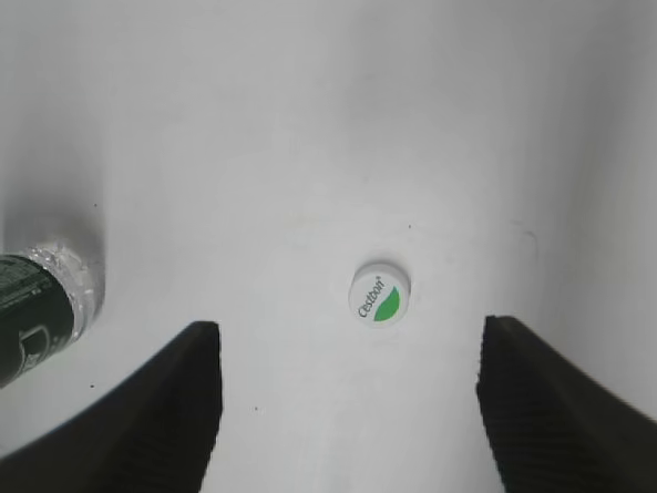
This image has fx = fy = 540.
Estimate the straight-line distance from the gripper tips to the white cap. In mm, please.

159 millimeters

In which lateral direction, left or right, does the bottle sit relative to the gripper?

left

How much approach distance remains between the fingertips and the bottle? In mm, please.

146 millimeters

